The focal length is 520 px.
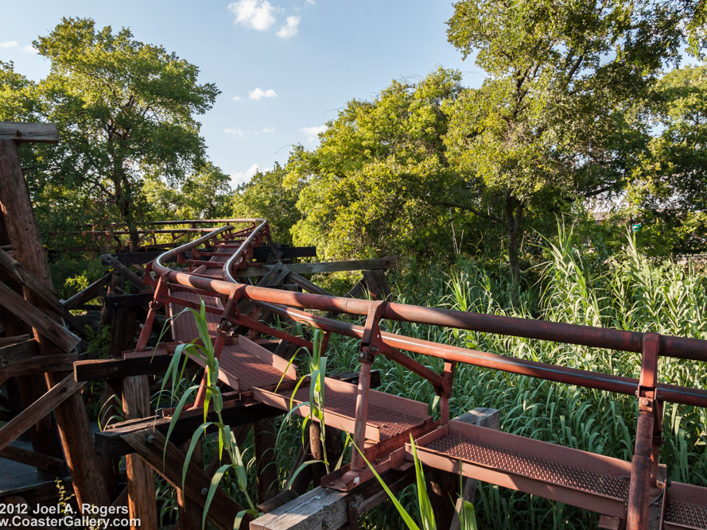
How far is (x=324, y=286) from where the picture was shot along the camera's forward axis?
37.3 ft

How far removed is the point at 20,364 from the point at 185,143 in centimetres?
899

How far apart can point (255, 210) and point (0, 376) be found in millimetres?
16998

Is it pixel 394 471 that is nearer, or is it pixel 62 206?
pixel 394 471

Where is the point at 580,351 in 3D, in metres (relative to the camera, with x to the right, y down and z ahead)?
(1.84, 0.70, 4.13)

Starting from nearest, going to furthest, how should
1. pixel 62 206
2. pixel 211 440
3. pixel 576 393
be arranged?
1. pixel 576 393
2. pixel 211 440
3. pixel 62 206

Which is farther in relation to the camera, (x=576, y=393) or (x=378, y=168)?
(x=378, y=168)

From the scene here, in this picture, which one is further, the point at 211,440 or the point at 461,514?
the point at 211,440

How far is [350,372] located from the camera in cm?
362

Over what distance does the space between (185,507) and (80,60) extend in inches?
523

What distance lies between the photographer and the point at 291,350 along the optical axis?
439 cm

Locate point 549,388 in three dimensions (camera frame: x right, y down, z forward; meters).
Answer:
(1.54, 0.97, 4.00)

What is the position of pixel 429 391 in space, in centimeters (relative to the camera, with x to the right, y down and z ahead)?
(71, 117, 475)

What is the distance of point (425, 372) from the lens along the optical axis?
2175 mm

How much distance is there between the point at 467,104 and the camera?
9259 mm

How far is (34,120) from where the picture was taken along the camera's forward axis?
10.5 metres

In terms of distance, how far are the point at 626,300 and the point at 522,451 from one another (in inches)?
136

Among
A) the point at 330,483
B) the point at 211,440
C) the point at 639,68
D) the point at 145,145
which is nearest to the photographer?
the point at 330,483

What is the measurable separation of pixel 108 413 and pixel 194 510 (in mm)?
3561

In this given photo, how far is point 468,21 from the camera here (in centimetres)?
851

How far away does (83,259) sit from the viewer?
964cm

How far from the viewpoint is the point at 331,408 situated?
2509 millimetres

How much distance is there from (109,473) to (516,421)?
3.58 meters
